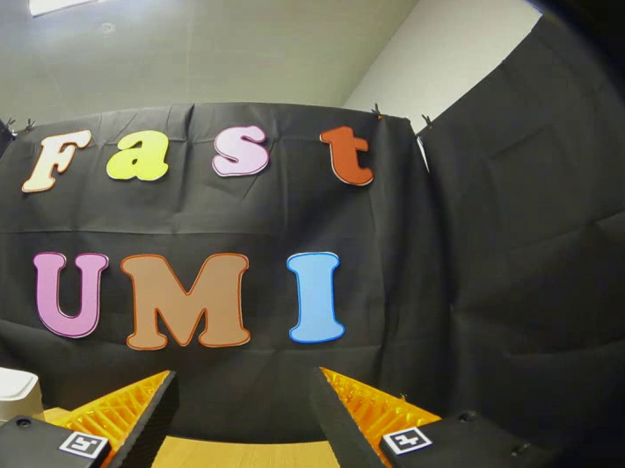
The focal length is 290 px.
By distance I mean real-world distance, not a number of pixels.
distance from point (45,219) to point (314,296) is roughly 38.0 inches
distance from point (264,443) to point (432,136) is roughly 59.6 inches
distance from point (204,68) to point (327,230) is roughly 78.4 inches
